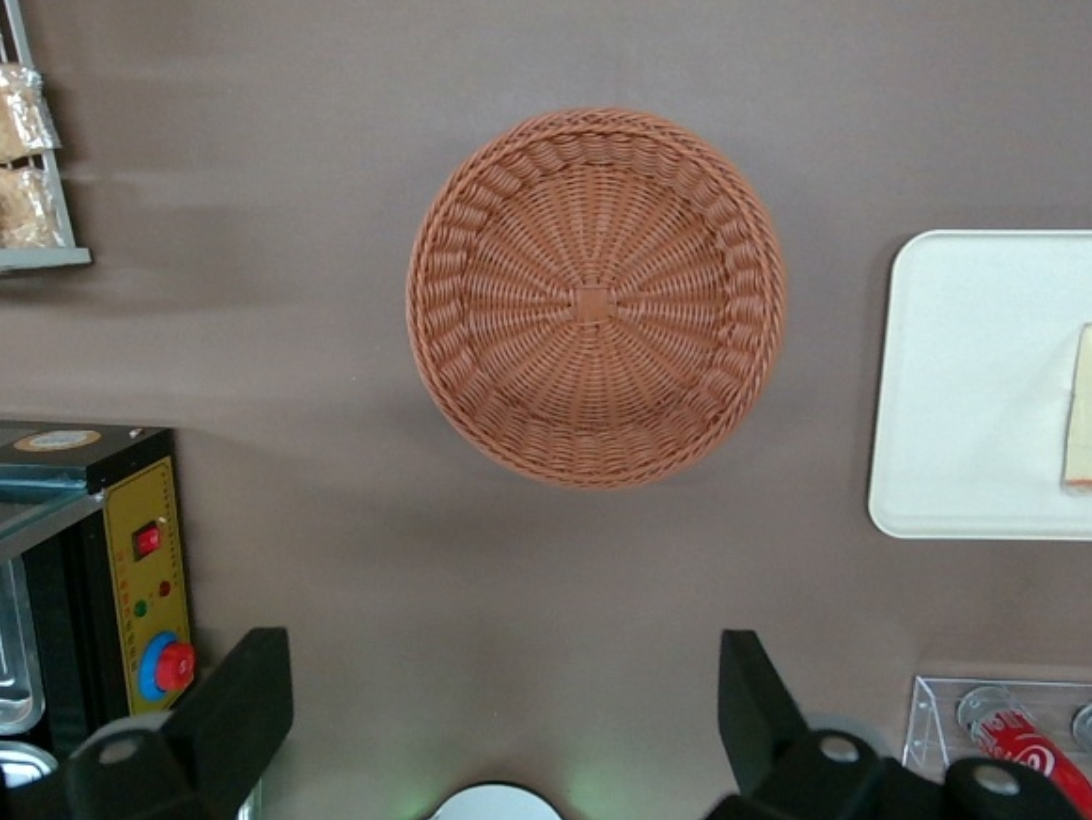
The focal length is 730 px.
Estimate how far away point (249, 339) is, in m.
0.641
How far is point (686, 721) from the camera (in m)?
0.710
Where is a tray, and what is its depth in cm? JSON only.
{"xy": [993, 307], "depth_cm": 60.0}
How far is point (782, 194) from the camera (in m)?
0.590
